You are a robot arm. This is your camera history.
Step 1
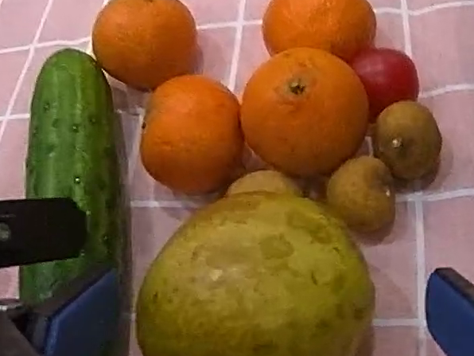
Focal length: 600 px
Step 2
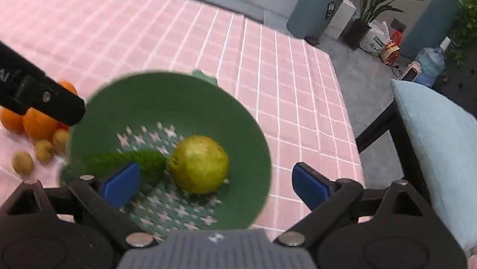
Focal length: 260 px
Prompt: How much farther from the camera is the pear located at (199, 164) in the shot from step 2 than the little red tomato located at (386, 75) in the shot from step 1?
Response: 35 mm.

